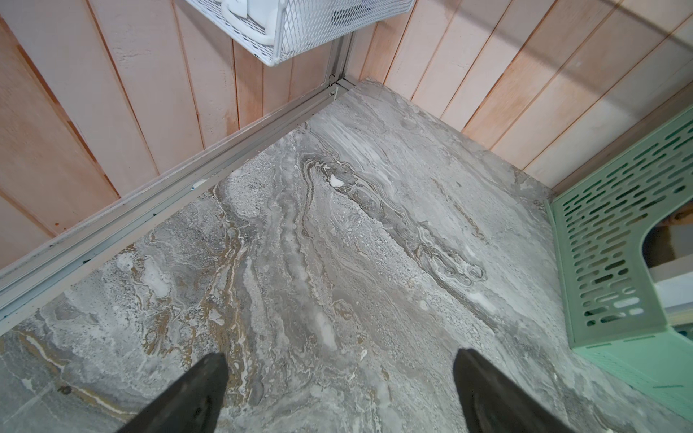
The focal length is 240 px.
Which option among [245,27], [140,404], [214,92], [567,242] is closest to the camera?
[140,404]

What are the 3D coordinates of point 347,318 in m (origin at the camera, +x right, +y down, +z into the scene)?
(0.007, 0.087, 0.233)

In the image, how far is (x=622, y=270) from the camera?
27.0 centimetres

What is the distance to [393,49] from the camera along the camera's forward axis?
0.46 meters

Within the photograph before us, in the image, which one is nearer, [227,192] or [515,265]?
[227,192]

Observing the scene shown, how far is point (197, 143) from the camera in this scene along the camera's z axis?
0.33 m

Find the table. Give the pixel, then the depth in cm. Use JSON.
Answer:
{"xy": [338, 244], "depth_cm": 27.4}

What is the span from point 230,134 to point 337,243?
0.810 ft

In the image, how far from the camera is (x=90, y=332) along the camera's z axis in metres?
0.18

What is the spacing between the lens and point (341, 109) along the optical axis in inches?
16.40

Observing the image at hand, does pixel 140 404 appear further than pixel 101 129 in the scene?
No

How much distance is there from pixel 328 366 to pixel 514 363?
0.20m

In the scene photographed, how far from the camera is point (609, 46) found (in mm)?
330

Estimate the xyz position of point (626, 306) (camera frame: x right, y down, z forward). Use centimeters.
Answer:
(29.6, 8.2, 25.0)

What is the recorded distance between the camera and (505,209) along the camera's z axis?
39.0cm

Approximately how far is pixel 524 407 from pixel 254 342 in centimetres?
19.0

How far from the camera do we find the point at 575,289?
12.18 inches

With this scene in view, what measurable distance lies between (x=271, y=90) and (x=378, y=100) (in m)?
0.20
